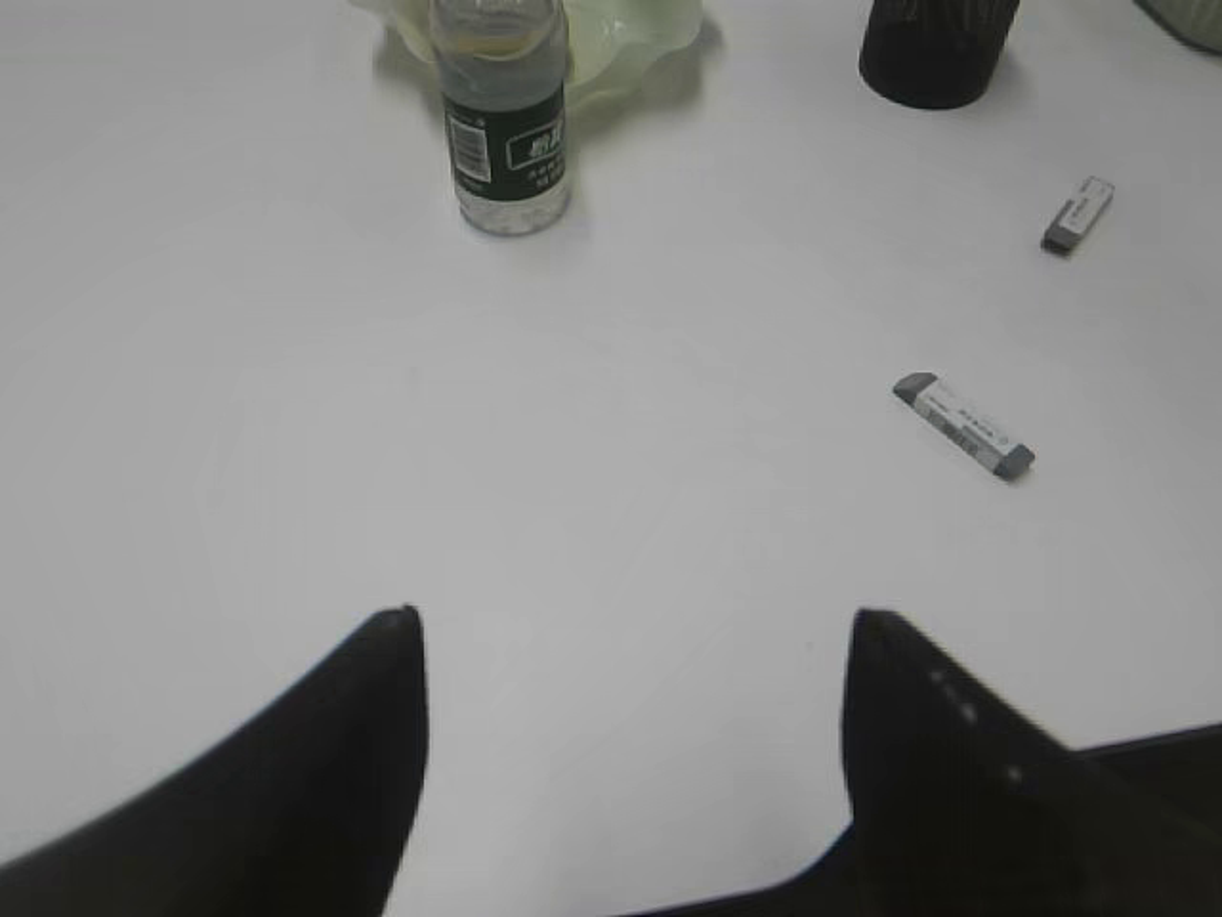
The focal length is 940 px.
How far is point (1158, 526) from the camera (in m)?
0.390
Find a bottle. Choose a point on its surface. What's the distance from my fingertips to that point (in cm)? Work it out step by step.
Where the fingertips would meet: at (633, 703), depth ≈ 12.0 cm
Bottle: at (503, 48), depth ≈ 40.5 cm
Ahead = object depth - fingertip depth = 40.5 - 12.0 = 28.5 cm
Right of the fingertips ≈ -4.9 cm
Down from the fingertips ≈ -19.7 cm
Total distance = √(ahead² + right² + down²) = √(28.5² + (-4.9)² + (-19.7)²) = 35.0 cm
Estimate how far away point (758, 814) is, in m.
0.323
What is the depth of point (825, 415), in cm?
42.1
